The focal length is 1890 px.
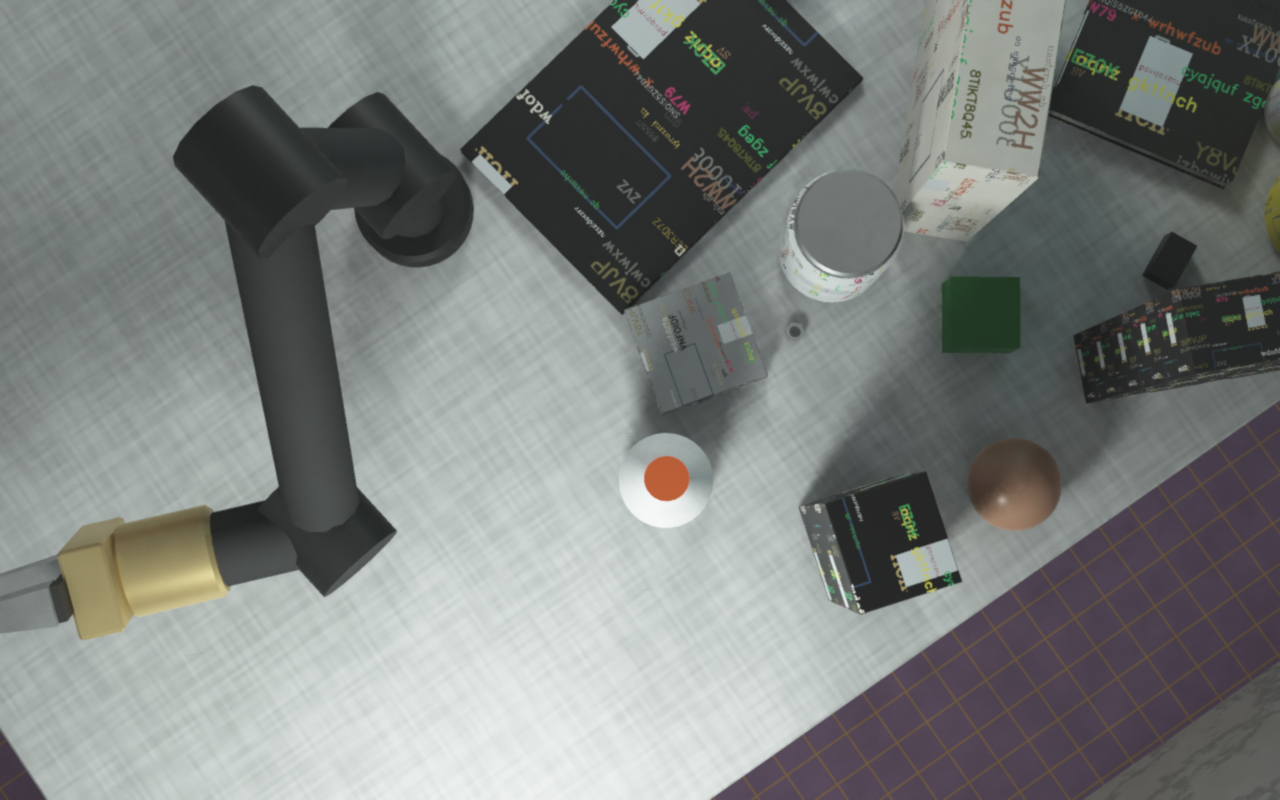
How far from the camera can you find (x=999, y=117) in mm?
1137

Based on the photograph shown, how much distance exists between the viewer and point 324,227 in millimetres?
1397

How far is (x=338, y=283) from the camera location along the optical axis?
139.4 cm

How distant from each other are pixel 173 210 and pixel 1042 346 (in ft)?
2.133

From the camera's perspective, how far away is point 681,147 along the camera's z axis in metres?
1.389

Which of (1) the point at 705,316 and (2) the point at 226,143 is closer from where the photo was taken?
(2) the point at 226,143

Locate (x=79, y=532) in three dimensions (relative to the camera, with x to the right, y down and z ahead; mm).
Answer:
(-368, 87, 1238)

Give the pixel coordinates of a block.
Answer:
(981, 315)

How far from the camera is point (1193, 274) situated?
1391 millimetres

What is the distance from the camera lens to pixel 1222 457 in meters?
2.096

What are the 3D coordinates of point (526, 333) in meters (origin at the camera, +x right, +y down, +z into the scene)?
(-0.084, -0.049, 1.391)

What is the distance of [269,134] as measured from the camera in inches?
39.79

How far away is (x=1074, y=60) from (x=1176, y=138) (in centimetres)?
9.4

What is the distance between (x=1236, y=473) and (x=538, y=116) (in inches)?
41.74

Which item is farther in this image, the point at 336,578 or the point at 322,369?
the point at 336,578

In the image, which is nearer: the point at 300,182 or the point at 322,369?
the point at 300,182

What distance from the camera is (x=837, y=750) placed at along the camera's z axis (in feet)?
6.817

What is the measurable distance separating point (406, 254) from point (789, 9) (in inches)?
13.22
